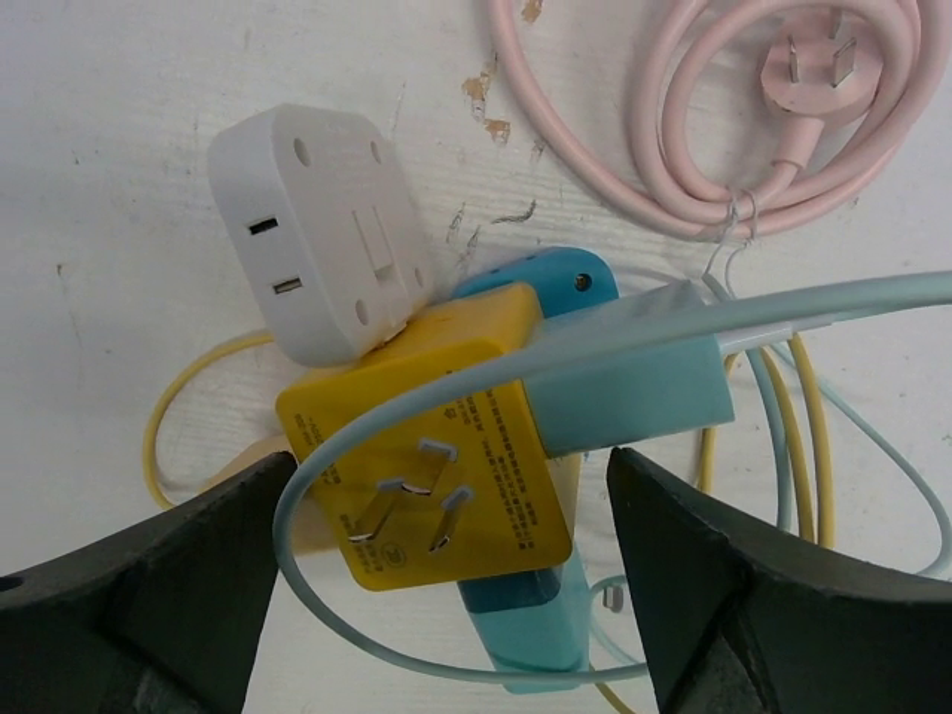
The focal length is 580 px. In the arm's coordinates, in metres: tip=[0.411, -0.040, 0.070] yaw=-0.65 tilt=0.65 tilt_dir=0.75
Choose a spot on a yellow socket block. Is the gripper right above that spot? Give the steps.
Yellow socket block: at (444, 499)
Spot straight below the gripper: (453, 457)
Gap right in the picture ≈ -0.003 m
Gap up in the picture ≈ -0.006 m
Picture right, in the arm's axes = (cos(yaw), sin(yaw)) = (cos(-0.65), sin(-0.65)) = (0.796, -0.605)
Picture up, in the arm's axes = (-sin(yaw), cos(yaw)) = (0.605, 0.796)
Move = gap right * picture right + gap up * picture up = -0.003 * (0.796, -0.605) + (-0.006) * (0.605, 0.796) = (-0.006, -0.003) m
New position = tip + move = (0.411, -0.040) + (-0.006, -0.003) = (0.405, -0.043) m
Length of the move = sqrt((-0.006)^2 + (-0.003)^2) = 0.007 m
Lined up (within 0.02 m)? 0.007 < 0.02, so yes
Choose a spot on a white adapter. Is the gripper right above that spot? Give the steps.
White adapter: at (308, 185)
Spot straight below the gripper: (453, 457)
Gap right in the picture ≈ -0.031 m
Gap up in the picture ≈ 0.066 m
Picture right, in the arm's axes = (cos(yaw), sin(yaw)) = (cos(-0.65), sin(-0.65)) = (0.796, -0.605)
Picture up, in the arm's axes = (-sin(yaw), cos(yaw)) = (0.605, 0.796)
Move = gap right * picture right + gap up * picture up = -0.031 * (0.796, -0.605) + 0.066 * (0.605, 0.796) = (0.015, 0.071) m
New position = tip + move = (0.411, -0.040) + (0.015, 0.071) = (0.426, 0.031) m
Length of the move = sqrt(0.015^2 + 0.071^2) = 0.073 m
Lined up (within 0.02 m)? 0.073 >= 0.02, so no
